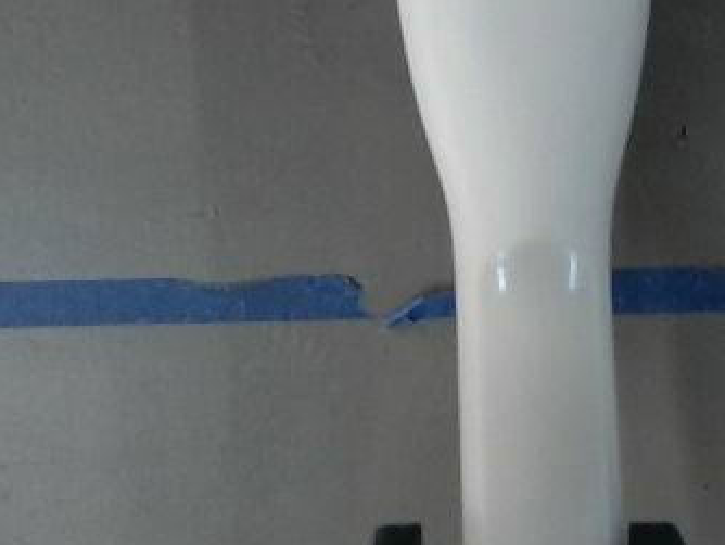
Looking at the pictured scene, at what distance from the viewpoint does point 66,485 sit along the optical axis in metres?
0.228

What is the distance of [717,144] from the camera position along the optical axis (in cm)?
19.4

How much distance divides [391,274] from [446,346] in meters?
0.019

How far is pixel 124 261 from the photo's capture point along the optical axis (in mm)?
212

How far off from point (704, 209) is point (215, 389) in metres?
0.108

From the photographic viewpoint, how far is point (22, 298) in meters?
0.216

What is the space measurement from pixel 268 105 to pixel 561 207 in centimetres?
8.2

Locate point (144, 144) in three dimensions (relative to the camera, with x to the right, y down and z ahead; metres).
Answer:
(-0.043, -0.026, 0.205)

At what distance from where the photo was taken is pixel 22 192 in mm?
210

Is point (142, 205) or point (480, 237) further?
point (142, 205)

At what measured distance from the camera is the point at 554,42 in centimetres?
13.3

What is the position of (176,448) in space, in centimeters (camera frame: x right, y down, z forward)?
(-4.0, 3.8, 22.3)

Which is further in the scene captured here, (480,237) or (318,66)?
(318,66)

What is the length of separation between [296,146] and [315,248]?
2.1 centimetres

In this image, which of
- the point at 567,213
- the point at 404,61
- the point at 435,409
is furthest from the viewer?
the point at 435,409

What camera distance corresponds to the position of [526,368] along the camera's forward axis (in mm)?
138

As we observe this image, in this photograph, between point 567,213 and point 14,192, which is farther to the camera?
point 14,192

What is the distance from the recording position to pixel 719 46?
0.189 metres

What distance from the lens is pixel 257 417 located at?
219 mm

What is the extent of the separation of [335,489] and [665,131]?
0.103 m

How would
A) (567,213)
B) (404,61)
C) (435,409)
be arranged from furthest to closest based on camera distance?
(435,409)
(404,61)
(567,213)

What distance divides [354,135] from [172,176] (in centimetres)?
3.8

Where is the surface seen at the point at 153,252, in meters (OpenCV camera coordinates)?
(-0.043, -0.004, 0.211)
